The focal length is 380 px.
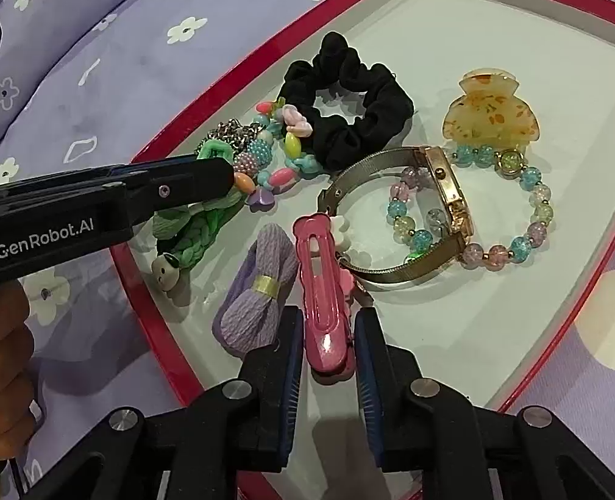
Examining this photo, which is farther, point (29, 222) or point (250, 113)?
point (250, 113)

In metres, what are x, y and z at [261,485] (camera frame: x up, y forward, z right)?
(-0.080, 0.109, -0.016)

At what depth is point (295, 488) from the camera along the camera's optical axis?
0.380 feet

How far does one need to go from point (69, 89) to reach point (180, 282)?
33.8 centimetres

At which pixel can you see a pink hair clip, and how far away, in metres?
[319, 291], 0.132 metres

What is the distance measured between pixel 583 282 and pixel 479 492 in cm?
9.8

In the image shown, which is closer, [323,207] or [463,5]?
[323,207]

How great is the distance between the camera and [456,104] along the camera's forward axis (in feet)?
0.471

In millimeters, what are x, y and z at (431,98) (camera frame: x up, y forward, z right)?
(77, 174, 64)

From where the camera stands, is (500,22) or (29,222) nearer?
(29,222)

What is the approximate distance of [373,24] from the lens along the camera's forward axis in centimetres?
22.1

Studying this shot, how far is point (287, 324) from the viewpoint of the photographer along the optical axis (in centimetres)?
11.3

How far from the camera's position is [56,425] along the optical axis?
160 millimetres

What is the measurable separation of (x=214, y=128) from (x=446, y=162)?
5.62 inches

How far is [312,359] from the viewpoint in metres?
0.121

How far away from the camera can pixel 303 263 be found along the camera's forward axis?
0.457ft

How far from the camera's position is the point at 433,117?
16.8 cm

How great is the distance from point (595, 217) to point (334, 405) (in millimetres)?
125
